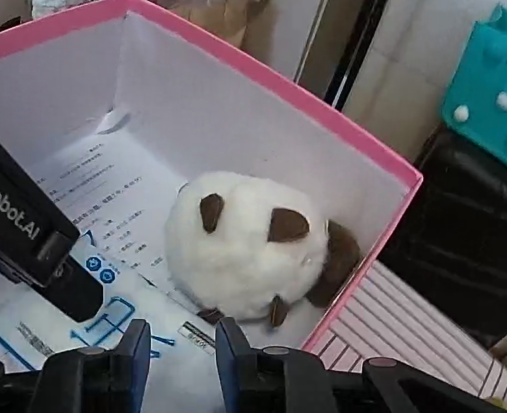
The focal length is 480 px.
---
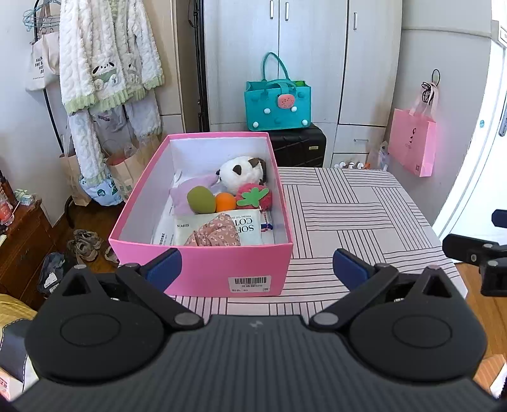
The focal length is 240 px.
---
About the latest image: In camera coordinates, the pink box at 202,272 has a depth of 251 mm.
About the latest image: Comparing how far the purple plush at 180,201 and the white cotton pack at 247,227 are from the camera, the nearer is the white cotton pack.
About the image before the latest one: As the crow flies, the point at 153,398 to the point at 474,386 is 212 mm.
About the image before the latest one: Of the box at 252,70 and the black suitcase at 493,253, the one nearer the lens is the box.
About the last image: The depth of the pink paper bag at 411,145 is 916 mm.
